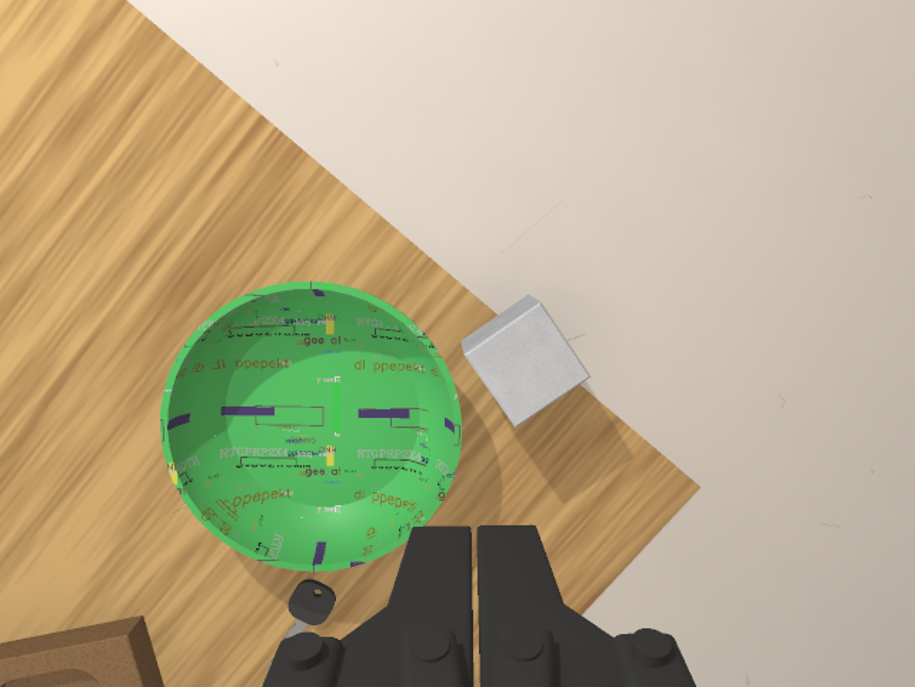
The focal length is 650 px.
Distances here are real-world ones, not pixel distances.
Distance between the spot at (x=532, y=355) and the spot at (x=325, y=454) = 10.3 cm
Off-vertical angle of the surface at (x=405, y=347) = 43 deg
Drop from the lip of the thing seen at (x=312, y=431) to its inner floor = 2.4 cm
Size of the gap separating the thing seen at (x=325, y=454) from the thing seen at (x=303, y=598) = 2.6 cm
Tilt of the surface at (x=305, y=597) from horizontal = 1 deg
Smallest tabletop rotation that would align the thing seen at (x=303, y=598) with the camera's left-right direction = 60 deg
